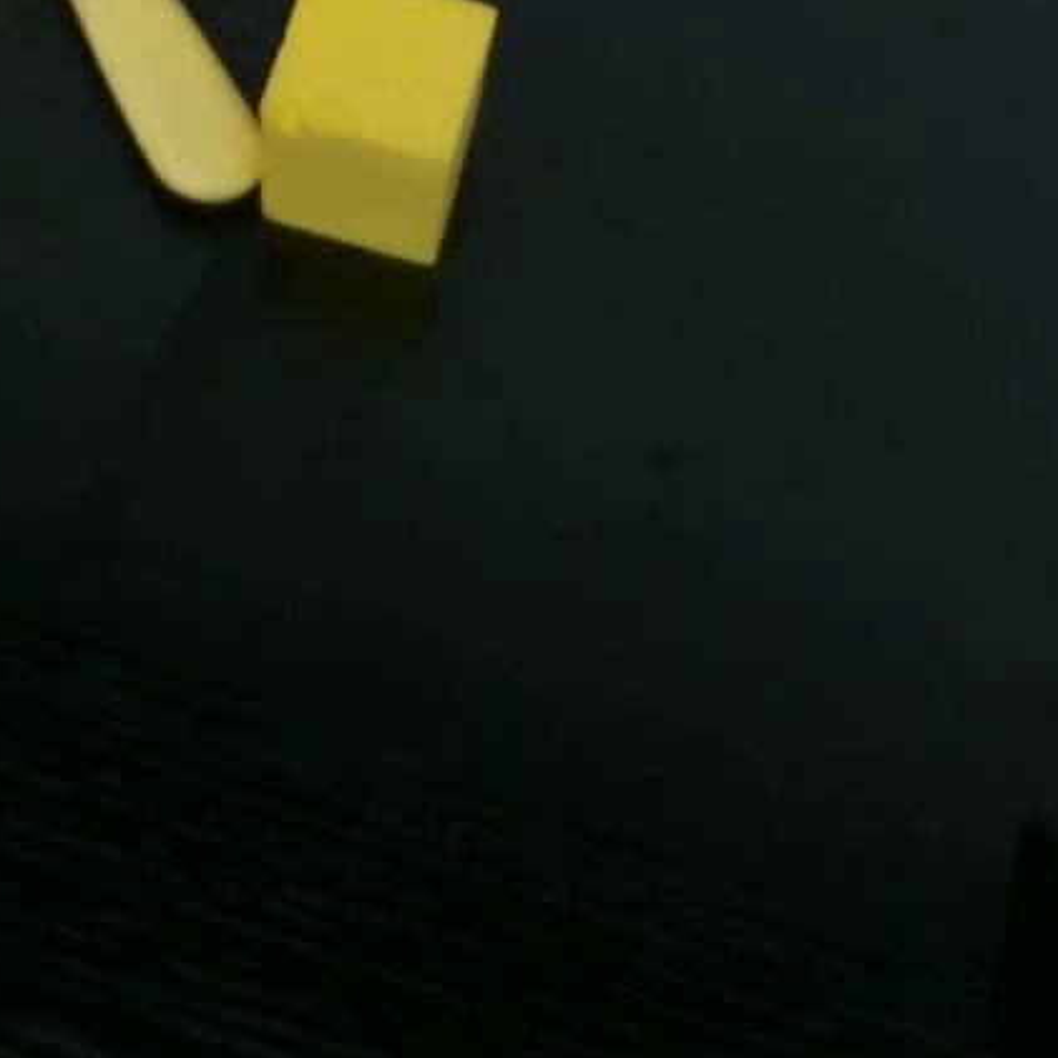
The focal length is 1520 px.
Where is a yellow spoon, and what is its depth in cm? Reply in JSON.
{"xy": [197, 129], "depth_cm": 29.8}
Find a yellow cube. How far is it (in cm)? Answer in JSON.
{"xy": [368, 104], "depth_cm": 27.1}
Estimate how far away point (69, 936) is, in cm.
24.8
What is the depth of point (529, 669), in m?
0.276
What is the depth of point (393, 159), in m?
0.273
